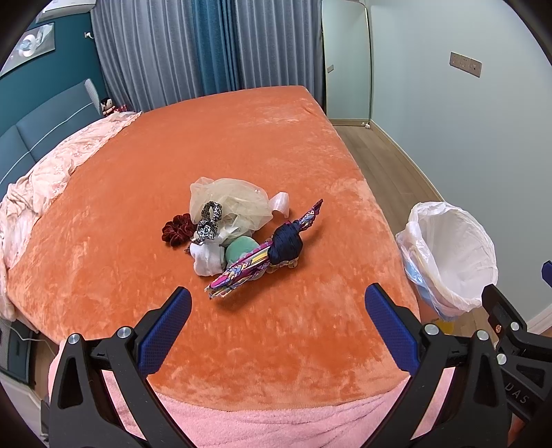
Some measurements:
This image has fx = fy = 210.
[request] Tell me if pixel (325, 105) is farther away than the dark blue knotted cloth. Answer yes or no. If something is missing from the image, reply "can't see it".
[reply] yes
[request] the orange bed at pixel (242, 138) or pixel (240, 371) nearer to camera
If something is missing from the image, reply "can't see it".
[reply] pixel (240, 371)
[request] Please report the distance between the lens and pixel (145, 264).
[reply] 369 millimeters
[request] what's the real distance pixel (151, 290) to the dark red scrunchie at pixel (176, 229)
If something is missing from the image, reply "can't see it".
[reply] 140 millimeters
